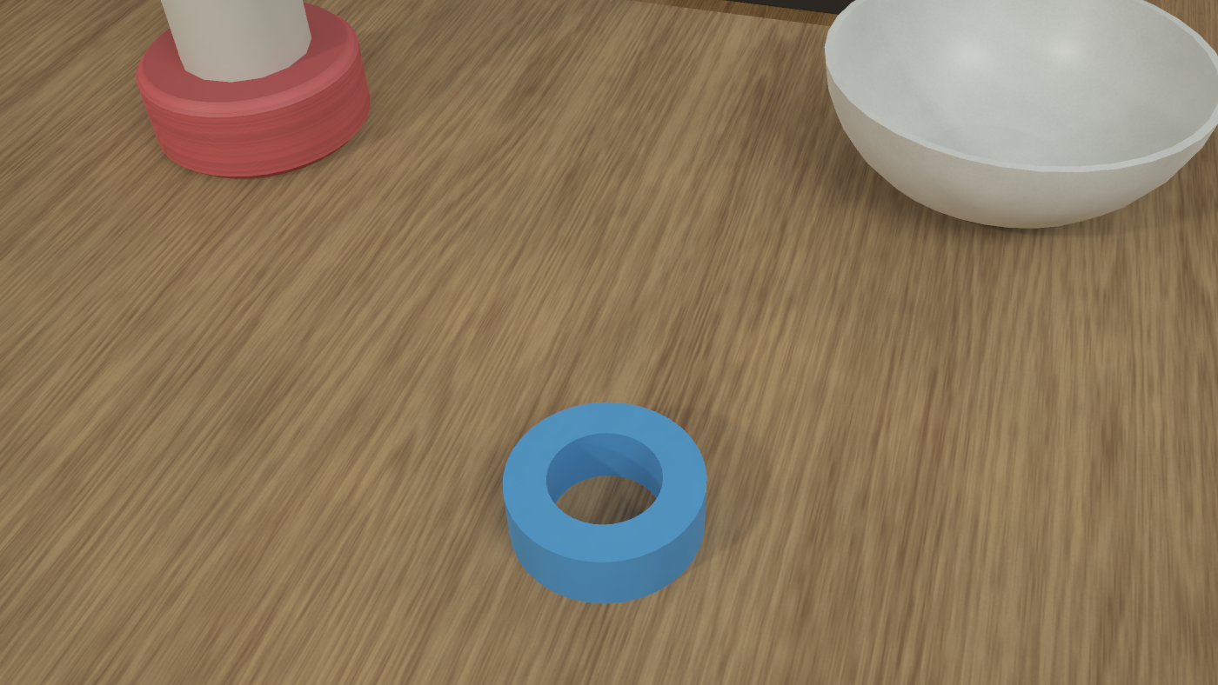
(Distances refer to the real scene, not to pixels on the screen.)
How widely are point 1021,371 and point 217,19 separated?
30.7 cm

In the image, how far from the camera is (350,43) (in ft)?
1.497

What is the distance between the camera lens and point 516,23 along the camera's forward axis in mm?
532

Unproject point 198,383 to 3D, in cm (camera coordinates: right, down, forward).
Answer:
(-13.3, 1.3, 37.0)

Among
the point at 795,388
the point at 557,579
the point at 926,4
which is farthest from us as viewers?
the point at 926,4

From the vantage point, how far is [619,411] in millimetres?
330

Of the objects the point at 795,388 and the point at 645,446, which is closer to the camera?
the point at 645,446

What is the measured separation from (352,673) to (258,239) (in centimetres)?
18.9

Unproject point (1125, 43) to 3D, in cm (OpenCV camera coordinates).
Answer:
(19.7, -11.4, 43.6)

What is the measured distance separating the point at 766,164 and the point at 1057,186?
119mm

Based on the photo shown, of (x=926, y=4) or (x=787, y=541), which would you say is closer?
(x=787, y=541)

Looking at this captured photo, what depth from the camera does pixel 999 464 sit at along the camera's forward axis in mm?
336

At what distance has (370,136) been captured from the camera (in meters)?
0.469

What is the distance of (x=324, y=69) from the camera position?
0.440 metres

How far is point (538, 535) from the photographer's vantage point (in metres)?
0.299

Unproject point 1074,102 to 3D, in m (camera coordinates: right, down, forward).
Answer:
(0.183, -0.094, 0.449)

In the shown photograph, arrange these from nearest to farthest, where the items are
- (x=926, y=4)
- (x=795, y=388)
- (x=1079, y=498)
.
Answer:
1. (x=1079, y=498)
2. (x=795, y=388)
3. (x=926, y=4)

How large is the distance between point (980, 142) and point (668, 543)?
0.236 metres

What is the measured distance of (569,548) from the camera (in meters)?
0.296

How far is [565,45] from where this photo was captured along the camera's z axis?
1.693ft

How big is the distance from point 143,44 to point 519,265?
24.6cm

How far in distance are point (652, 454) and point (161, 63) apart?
26.7 centimetres

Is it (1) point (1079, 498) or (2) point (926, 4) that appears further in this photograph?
(2) point (926, 4)
